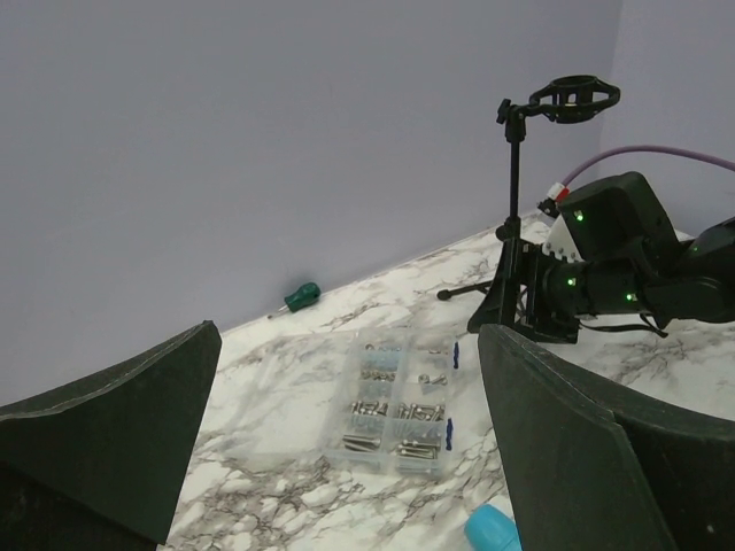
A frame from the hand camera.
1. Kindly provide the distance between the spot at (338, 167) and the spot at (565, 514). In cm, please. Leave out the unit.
64.7
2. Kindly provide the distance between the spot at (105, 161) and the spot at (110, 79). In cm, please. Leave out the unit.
9.7
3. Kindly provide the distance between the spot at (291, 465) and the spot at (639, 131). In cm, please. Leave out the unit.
81.9
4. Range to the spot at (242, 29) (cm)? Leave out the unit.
54.8
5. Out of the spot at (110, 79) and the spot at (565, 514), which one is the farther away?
spot at (110, 79)
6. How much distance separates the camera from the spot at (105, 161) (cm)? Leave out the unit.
55.5
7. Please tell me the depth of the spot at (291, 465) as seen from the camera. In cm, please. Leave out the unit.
51.9
